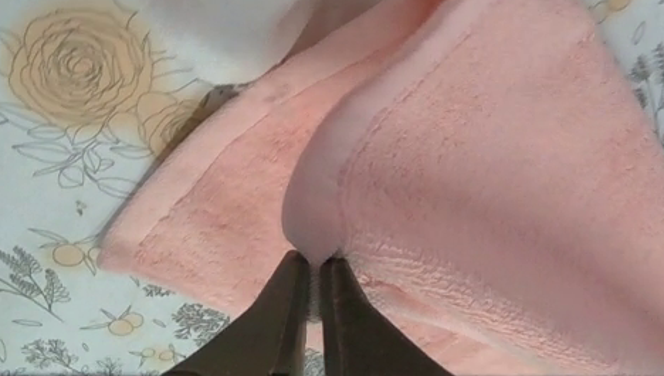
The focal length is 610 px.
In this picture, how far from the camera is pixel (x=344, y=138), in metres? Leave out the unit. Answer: 0.162
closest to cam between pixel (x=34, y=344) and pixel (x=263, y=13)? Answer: pixel (x=263, y=13)
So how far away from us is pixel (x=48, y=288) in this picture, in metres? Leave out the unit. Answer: 0.236
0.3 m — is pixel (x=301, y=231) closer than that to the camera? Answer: yep
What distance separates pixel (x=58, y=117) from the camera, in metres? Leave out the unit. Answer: 0.195
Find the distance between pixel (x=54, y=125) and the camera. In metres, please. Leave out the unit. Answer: 0.196
